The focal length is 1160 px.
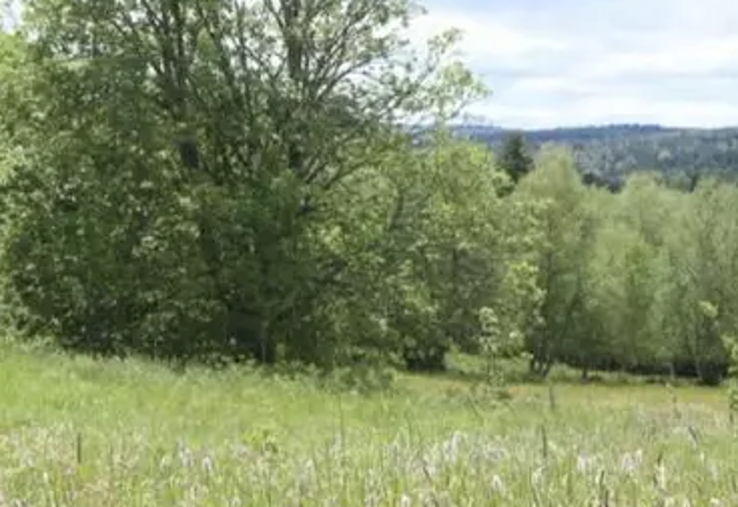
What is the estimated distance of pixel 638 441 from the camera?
362 inches

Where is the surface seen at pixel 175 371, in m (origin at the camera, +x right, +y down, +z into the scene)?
(-4.13, 2.55, 25.10)

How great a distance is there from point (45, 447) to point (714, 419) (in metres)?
13.0

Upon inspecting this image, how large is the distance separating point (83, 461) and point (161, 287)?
2594 cm

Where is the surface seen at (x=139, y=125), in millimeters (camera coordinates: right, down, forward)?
(-6370, -3565, 32995)

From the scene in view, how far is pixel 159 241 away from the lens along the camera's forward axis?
33099mm

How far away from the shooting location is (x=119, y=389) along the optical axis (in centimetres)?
1992

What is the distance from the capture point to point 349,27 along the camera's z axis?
33.2 m

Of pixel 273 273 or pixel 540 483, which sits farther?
pixel 273 273

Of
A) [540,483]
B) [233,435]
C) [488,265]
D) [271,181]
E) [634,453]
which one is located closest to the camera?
[540,483]

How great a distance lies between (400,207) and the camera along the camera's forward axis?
34.0 metres

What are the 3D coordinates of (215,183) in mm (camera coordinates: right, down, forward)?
(-4382, -2006, 33795)

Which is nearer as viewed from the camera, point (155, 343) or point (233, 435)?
point (233, 435)

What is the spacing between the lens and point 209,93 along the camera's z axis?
1314 inches

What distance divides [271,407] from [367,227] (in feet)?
48.9

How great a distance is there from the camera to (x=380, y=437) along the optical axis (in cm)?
939

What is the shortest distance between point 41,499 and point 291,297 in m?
26.3

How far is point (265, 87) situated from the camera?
33.7 m

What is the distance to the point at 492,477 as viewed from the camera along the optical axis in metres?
6.04

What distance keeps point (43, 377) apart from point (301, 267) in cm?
1200

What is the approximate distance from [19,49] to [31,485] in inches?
1140

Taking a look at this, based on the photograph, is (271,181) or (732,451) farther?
(271,181)

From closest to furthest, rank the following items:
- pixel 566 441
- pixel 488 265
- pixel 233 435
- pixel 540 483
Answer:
pixel 540 483
pixel 566 441
pixel 233 435
pixel 488 265
